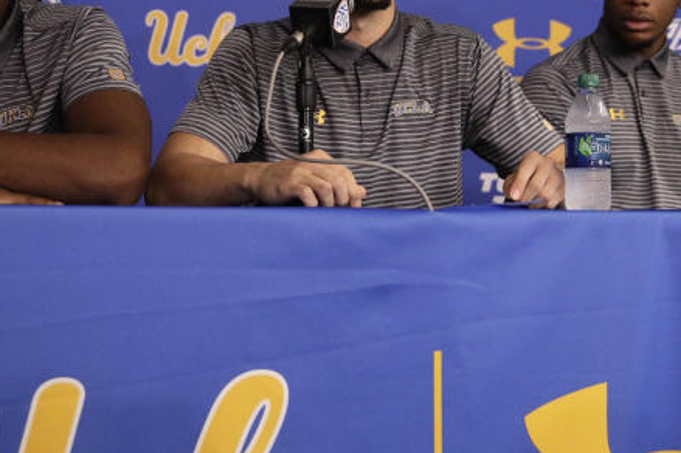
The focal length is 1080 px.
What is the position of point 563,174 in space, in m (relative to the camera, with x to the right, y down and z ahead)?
(0.37, -0.09, 1.78)

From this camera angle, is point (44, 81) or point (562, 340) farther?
point (44, 81)

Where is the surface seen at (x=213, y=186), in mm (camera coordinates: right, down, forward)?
(-193, -61, 1654)

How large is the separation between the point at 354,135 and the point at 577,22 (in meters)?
1.35

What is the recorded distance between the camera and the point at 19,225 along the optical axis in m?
1.14

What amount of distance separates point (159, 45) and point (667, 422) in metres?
2.06

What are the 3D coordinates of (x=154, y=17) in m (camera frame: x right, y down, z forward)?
(-0.50, -0.57, 2.95)

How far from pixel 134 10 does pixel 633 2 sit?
1.32 metres

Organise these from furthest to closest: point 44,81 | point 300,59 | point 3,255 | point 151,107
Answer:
1. point 151,107
2. point 44,81
3. point 300,59
4. point 3,255

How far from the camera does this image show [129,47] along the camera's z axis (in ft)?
9.68

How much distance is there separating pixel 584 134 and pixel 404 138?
0.50m

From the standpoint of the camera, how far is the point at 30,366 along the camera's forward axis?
3.71 feet

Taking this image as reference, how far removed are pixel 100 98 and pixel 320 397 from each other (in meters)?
0.79

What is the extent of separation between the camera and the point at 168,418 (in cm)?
115

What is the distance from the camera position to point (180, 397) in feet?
3.78

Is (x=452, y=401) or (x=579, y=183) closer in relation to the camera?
(x=452, y=401)

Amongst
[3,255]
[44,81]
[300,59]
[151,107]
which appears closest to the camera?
[3,255]

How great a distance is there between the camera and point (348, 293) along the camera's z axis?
1.19 meters

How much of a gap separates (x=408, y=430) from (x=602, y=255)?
0.30m

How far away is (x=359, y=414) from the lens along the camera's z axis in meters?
1.18

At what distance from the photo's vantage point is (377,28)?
2113 mm

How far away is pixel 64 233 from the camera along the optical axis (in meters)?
1.14

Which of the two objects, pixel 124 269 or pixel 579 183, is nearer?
pixel 124 269
